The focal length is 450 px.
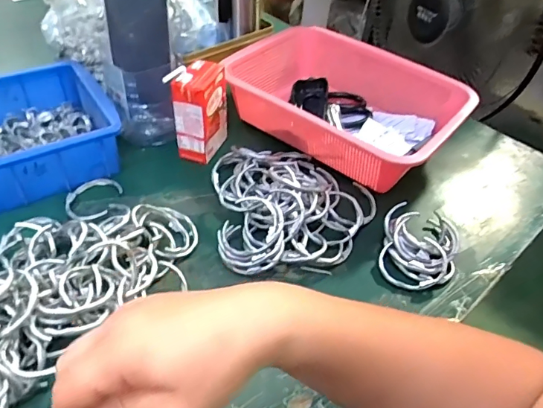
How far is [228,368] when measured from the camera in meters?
0.22

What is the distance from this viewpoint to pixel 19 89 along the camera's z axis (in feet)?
1.87

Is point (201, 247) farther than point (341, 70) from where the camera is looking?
No

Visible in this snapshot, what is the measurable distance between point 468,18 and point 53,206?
2.202ft

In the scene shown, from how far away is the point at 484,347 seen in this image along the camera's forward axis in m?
0.29

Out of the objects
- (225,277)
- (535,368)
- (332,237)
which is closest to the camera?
(535,368)

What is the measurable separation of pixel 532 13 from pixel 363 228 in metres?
0.56

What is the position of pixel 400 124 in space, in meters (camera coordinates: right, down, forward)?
(0.174, -0.107, 0.606)

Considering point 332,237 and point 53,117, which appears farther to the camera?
point 53,117

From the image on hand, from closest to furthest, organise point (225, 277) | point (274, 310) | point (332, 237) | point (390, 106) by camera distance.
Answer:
point (274, 310) → point (225, 277) → point (332, 237) → point (390, 106)

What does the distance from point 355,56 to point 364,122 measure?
0.13m

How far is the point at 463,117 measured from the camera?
0.54m

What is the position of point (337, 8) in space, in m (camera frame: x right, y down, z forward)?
(0.287, -0.850, 1.953)

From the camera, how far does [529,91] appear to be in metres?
2.02

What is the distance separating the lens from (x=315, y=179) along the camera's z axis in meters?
0.52

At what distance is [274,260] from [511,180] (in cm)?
33.3

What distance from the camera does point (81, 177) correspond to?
0.52 meters

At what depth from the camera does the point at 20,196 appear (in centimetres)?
48.7

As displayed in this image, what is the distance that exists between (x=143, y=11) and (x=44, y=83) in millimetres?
167

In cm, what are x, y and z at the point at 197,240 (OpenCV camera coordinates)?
(-7.9, 3.8, 47.7)

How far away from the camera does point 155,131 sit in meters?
0.61

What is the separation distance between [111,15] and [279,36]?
24.1 cm

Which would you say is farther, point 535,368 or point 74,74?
point 74,74
